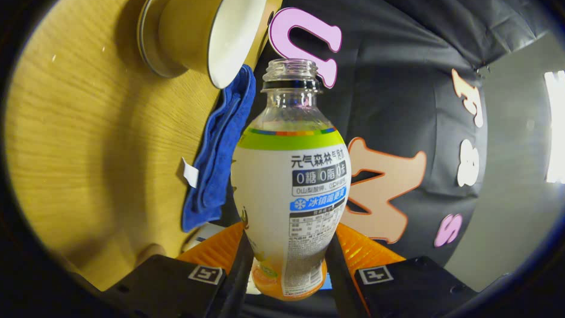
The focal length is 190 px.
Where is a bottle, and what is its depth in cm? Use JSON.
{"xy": [291, 185], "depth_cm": 7.6}
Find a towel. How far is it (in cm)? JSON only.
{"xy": [217, 155], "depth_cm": 35.5}
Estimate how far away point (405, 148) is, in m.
0.614
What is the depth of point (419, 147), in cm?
61.9
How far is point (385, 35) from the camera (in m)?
0.705
